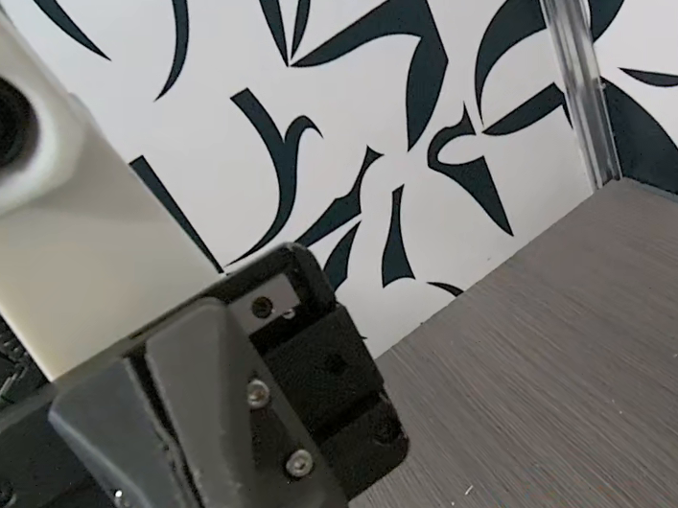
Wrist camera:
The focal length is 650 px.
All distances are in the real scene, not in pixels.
The distance separating point (181, 34) and point (21, 226) is roughly 542 mm.
Point (181, 34) appears at a camera distance of 670 mm.
The camera sees point (203, 274) at a depth of 190 mm.
From the viewpoint of this photo, point (413, 242) is 803 mm away.
From the lens, point (21, 226) is about 163 mm away.
The distance from point (5, 190) to point (203, 274) is 54 mm.
